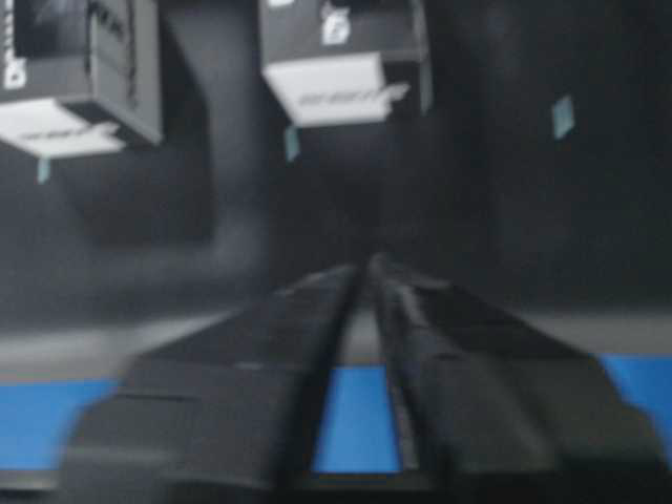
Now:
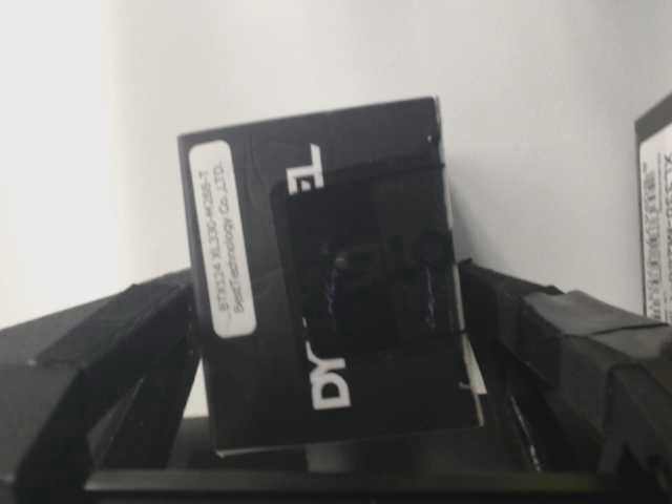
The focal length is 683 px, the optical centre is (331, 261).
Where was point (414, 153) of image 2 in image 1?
out of view
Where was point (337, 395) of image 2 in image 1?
moved
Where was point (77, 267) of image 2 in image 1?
out of view
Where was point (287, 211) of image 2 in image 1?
out of view
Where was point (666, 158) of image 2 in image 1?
out of view
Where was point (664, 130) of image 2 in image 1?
out of view
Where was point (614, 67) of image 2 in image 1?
out of view
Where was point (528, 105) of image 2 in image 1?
out of view
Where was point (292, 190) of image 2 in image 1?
out of view
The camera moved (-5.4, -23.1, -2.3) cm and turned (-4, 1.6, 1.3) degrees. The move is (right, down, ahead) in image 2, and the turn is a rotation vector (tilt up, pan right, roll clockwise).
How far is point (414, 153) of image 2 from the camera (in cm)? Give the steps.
In image 1: out of view, so can't triangulate
Estimated depth: about 12.4 cm
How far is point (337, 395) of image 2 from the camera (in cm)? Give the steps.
In image 1: it moved, so can't triangulate
Estimated depth: about 12.7 cm
